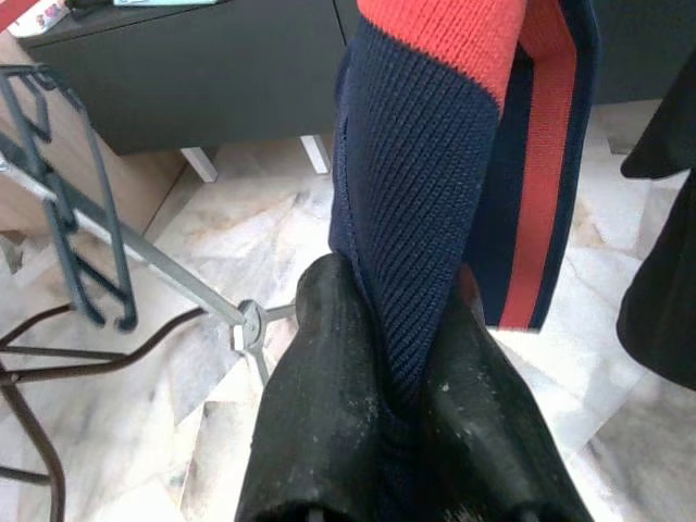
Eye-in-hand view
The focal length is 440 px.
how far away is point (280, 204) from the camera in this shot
122.7 centimetres.
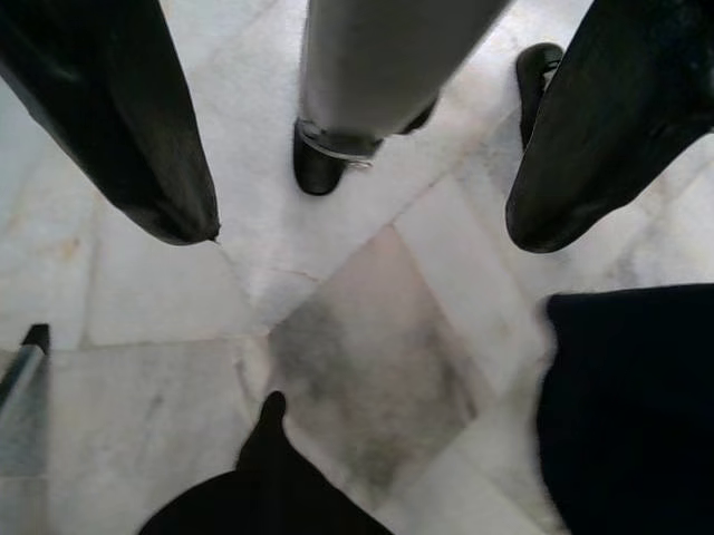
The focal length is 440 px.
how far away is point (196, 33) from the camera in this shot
59.4 centimetres.
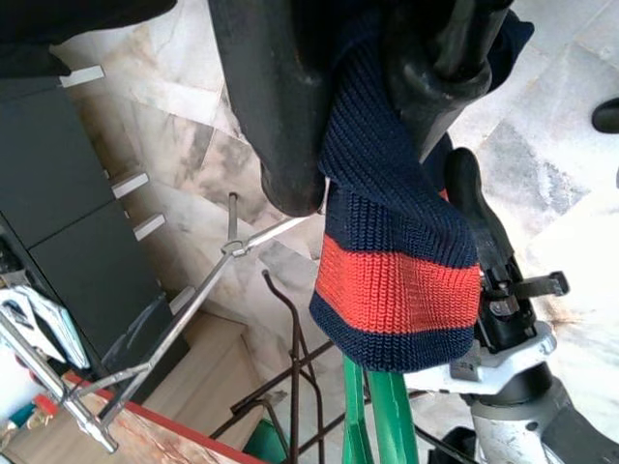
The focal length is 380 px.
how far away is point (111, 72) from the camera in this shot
129.0 centimetres.
